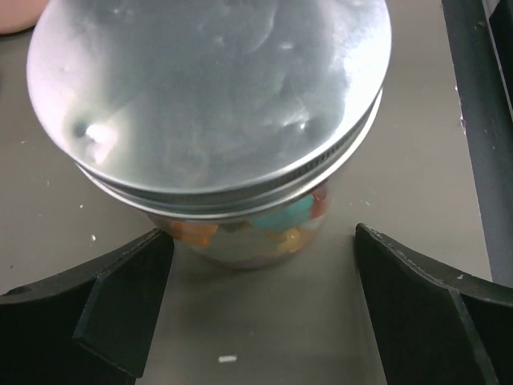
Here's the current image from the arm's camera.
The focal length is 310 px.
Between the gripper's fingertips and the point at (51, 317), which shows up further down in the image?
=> the point at (51, 317)
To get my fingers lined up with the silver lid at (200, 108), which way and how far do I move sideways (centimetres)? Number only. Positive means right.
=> -1.4
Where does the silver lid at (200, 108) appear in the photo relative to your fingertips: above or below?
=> above
